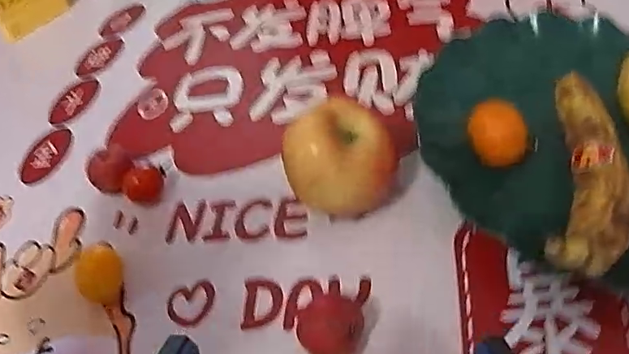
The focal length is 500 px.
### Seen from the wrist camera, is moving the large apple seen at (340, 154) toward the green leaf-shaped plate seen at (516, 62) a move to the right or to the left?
right

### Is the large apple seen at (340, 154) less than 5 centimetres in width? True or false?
false

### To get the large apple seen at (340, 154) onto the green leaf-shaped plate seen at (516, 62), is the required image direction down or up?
up

